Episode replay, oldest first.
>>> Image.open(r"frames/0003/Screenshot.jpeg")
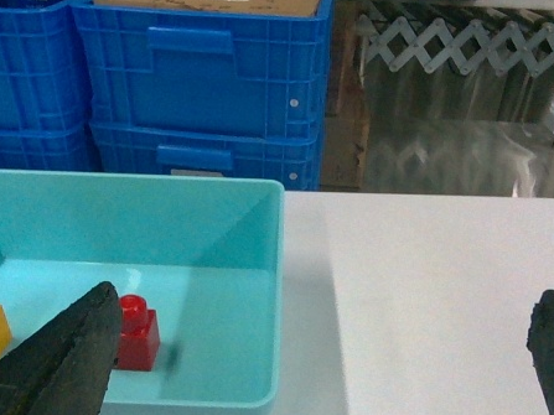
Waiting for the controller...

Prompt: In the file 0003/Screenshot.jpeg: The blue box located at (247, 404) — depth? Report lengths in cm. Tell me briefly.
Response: Looks like 25.0 cm.

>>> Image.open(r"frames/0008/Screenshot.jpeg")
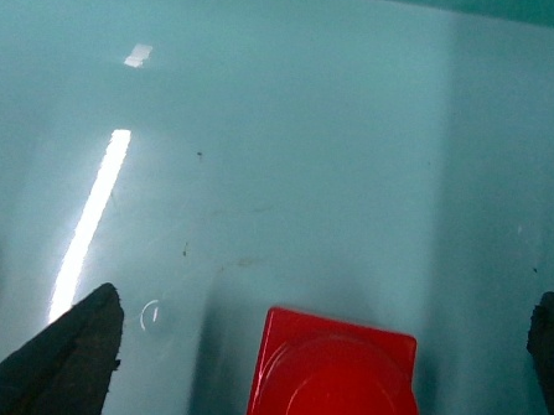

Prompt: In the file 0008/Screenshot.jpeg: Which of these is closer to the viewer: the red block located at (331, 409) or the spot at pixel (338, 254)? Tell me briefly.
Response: The red block located at (331, 409), it seems.

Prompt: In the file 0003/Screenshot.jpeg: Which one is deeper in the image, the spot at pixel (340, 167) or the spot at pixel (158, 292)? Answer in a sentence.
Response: It's the spot at pixel (340, 167).

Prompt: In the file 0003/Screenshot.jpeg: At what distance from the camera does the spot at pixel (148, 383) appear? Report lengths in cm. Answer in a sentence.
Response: It's about 37.9 cm away.

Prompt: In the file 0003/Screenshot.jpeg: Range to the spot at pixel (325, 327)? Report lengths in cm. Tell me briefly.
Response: Approximately 44.0 cm.

